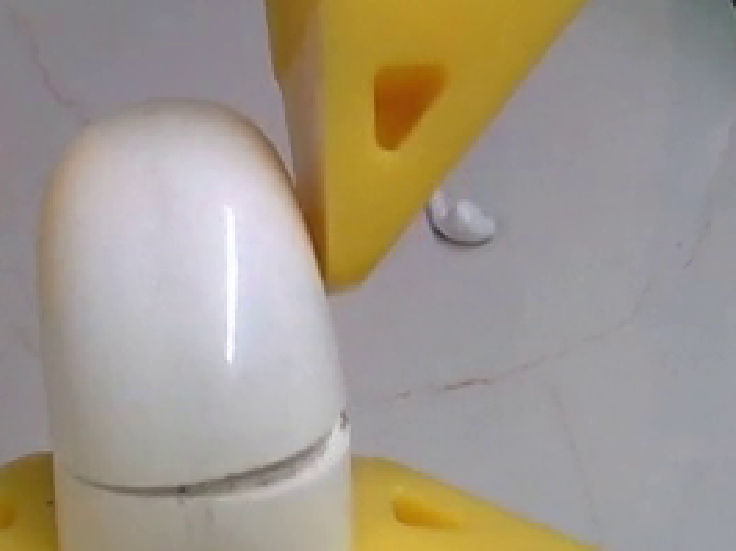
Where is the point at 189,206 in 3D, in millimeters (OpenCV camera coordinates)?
(-11, -4, 68)

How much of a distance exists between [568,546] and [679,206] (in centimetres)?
32.4

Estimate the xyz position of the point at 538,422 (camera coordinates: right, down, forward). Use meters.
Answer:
(0.047, 0.041, 0.331)

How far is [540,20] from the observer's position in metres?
0.074

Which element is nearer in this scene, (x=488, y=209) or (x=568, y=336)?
(x=568, y=336)

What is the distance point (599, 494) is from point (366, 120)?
0.257 m

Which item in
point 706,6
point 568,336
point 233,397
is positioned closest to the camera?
point 233,397

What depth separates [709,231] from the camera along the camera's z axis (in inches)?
14.86

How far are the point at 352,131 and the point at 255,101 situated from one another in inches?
15.15

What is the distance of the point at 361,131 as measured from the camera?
73 mm

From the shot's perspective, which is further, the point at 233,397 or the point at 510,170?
the point at 510,170

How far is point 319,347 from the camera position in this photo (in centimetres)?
7.0

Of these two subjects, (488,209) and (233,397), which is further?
(488,209)

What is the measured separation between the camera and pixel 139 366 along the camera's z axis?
64mm

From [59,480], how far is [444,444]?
0.264 meters

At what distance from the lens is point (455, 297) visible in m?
0.366

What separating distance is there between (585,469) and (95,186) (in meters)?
0.267

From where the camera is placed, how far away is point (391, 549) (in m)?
0.076

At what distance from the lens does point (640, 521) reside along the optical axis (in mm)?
308

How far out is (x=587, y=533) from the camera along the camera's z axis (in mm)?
307

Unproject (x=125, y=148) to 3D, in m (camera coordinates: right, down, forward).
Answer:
(-0.016, -0.009, 0.072)

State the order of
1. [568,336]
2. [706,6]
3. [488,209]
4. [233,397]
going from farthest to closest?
[706,6]
[488,209]
[568,336]
[233,397]

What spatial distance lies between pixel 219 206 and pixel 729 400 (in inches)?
11.28
